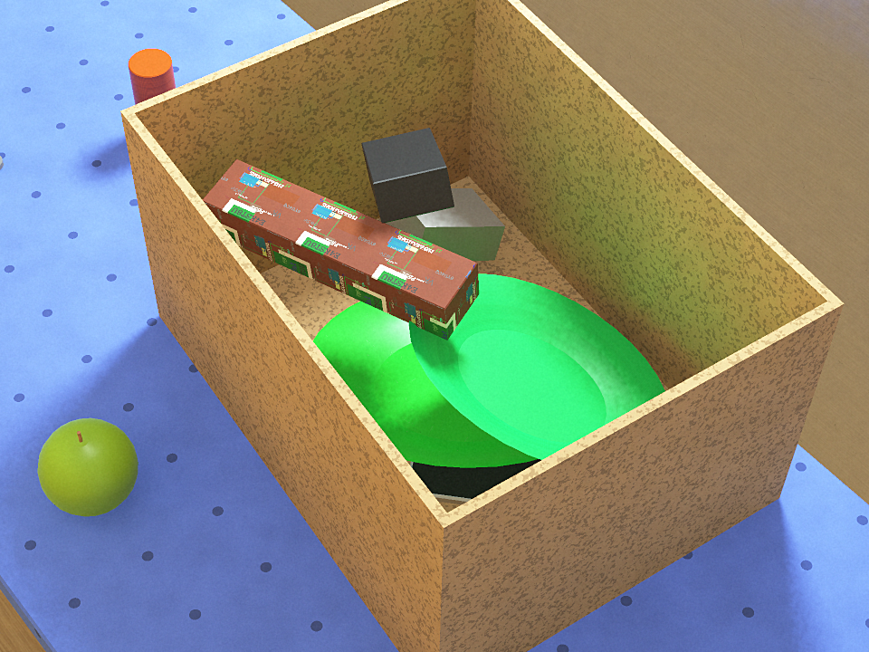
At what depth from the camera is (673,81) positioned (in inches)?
60.47

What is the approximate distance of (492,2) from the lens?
1.188 meters

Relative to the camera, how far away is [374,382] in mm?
1184

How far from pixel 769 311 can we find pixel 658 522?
15.8 centimetres

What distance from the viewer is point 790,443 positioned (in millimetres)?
1094

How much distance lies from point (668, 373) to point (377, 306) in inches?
9.89

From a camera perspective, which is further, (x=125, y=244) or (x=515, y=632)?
(x=125, y=244)

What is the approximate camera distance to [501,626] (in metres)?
1.019

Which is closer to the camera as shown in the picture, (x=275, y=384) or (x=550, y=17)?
(x=275, y=384)

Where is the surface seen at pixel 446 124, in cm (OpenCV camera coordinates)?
(1.0, -16.4, 129.1)

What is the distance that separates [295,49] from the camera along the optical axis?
1133 mm

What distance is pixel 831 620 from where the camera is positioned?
3.583 feet

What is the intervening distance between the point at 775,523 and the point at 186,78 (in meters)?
0.665

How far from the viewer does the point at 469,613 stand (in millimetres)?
976

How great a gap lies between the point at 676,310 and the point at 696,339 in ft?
0.085

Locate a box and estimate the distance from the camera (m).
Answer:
(345, 249), 1.075 m

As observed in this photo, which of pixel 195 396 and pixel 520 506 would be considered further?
pixel 195 396

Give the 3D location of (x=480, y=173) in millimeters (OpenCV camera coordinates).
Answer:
(39, -129, 1334)
